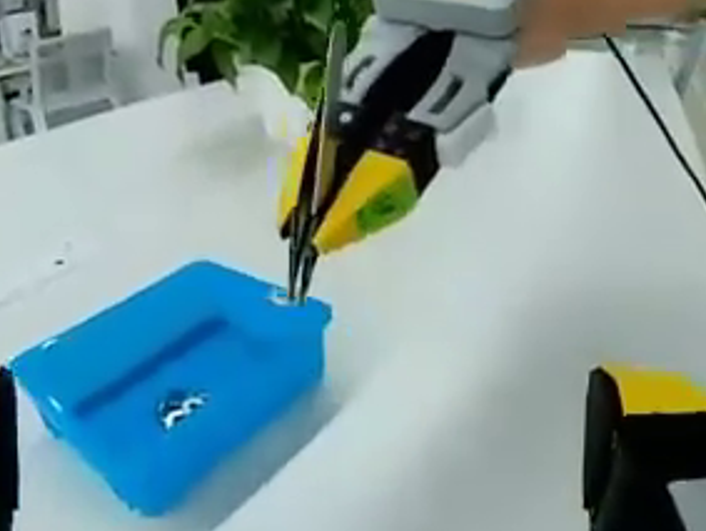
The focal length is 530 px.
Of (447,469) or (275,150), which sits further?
(275,150)

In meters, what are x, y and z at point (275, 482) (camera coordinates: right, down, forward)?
(-0.038, 0.121, 0.270)

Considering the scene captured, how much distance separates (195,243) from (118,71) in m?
3.056

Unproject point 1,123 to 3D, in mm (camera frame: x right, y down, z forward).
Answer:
(-1793, -640, 2183)

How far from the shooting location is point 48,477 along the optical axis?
0.253m

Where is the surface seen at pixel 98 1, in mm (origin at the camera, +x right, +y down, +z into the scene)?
(-1692, -1696, 2869)

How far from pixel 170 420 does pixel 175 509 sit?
0.063 meters

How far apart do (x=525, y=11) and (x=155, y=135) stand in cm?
80.2

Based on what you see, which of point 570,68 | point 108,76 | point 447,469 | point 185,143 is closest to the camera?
point 447,469

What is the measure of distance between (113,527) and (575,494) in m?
0.236

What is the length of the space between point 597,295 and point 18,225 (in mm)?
624

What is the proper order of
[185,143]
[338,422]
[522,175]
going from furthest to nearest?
1. [185,143]
2. [522,175]
3. [338,422]

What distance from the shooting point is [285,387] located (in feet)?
1.026

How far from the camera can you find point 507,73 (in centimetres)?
22.5

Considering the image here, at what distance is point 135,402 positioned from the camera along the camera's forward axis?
0.314 m

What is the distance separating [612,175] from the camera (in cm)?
62.2

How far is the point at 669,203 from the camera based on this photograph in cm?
53.8

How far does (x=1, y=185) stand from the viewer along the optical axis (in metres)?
0.673

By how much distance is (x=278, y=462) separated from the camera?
28.2 centimetres

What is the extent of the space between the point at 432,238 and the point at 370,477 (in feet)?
0.953

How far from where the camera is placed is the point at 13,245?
0.501m

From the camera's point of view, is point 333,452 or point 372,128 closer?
point 372,128

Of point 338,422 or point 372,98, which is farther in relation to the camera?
point 338,422
